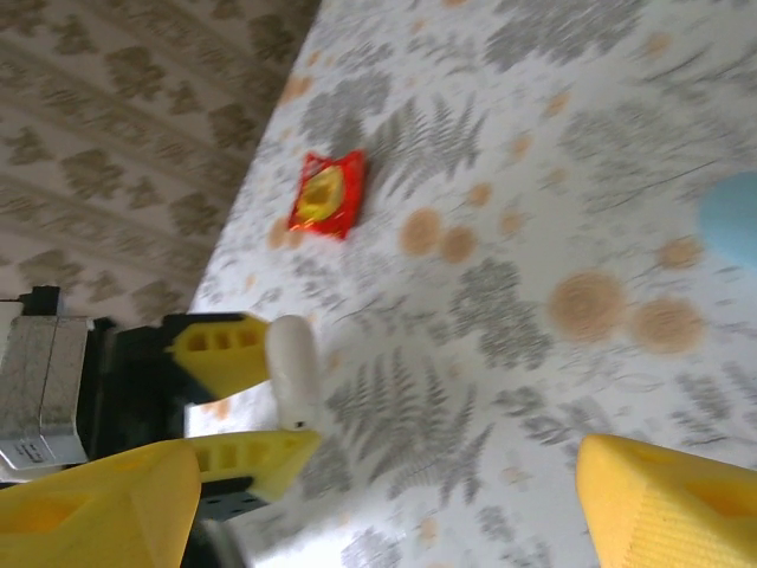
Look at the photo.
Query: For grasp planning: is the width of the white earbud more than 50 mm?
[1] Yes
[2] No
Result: [2]
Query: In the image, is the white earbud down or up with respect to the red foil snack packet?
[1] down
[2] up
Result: [1]
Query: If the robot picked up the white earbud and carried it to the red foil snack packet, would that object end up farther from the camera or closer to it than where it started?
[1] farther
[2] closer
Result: [1]
